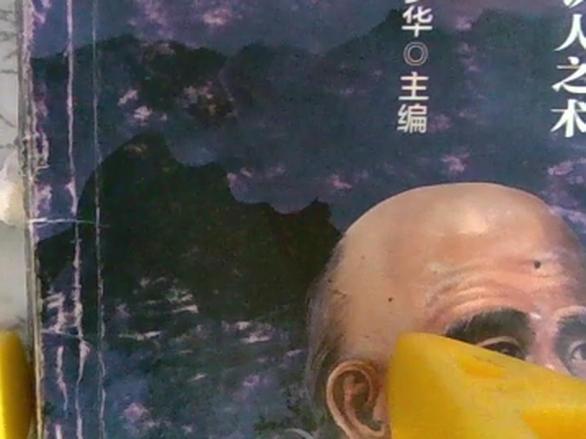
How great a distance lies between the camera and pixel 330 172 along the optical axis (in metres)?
0.088

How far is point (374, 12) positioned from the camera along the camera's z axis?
0.087 m

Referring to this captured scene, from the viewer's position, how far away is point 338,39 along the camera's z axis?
0.084 meters

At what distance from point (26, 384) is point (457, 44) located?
79mm

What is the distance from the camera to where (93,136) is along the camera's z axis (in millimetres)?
76

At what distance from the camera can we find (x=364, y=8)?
0.284 ft

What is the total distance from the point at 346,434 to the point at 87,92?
0.203 ft

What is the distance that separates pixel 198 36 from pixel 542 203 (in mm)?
55

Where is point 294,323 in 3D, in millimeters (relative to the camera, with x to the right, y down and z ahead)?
(0, 14, 92)

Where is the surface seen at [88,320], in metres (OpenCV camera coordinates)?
(-0.027, 0.013, 0.082)

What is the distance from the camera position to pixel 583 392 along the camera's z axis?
0.079 metres

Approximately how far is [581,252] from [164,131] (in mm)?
63

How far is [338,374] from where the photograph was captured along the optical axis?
0.314ft

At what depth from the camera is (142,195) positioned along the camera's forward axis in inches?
3.13

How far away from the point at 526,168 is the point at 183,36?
0.052m

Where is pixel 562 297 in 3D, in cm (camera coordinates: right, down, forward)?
(3.9, 1.1, 10.0)

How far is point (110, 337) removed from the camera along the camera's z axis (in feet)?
0.270
